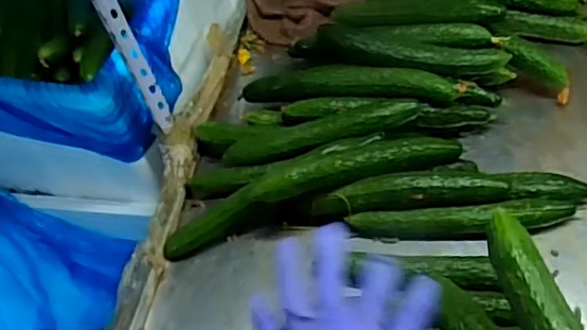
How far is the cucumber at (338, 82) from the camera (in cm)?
73.1
